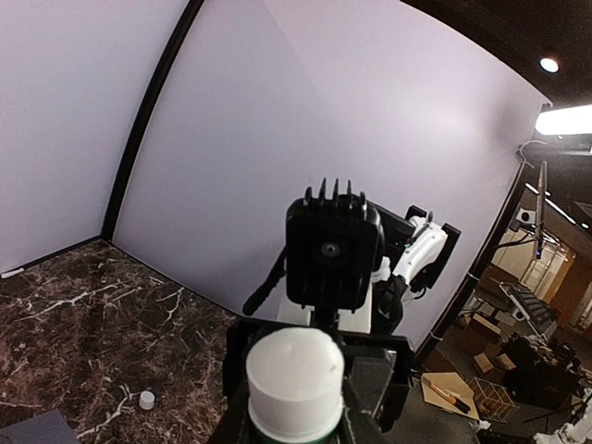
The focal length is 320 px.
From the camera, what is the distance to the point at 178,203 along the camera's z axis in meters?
0.847

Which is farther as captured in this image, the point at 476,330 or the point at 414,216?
the point at 476,330

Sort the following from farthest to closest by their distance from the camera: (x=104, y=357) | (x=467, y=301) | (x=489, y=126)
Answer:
(x=467, y=301)
(x=489, y=126)
(x=104, y=357)

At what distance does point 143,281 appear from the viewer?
29.24 inches

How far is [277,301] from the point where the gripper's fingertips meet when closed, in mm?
763

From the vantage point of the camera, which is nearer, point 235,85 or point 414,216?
point 414,216

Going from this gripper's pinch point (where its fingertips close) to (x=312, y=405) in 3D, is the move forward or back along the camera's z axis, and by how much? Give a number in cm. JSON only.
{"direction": "back", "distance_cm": 3.5}

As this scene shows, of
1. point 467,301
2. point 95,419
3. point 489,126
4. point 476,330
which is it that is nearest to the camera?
point 95,419

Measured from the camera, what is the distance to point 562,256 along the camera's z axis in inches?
146.84

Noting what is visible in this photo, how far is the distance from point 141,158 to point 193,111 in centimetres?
21.0

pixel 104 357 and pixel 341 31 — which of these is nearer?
pixel 104 357

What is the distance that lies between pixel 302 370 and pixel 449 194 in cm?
80.1

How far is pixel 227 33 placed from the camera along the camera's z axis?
29.20 inches

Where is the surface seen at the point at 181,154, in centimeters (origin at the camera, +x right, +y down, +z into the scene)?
(-29.1, -18.7, 82.2)

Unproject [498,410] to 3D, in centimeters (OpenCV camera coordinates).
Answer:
(192.9, 171.6, 212.1)

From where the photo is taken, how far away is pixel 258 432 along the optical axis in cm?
6.5

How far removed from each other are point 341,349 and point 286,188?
66.5 cm

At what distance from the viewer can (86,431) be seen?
12.59 inches

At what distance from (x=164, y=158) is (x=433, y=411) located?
1.025 meters

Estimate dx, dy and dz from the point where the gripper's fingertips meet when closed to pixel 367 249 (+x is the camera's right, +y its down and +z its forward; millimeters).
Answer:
(30, -43, 35)

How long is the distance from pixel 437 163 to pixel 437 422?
0.676 m

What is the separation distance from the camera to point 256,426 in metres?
0.065

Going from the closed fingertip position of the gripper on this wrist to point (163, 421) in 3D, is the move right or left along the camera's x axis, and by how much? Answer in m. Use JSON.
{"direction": "left", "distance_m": 0.201}

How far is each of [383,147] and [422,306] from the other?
0.443 m

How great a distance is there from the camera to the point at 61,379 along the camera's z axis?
37.2cm

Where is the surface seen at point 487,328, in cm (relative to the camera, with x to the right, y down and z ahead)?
(241.2, 127.2, 317.2)

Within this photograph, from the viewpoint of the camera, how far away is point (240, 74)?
2.490 feet
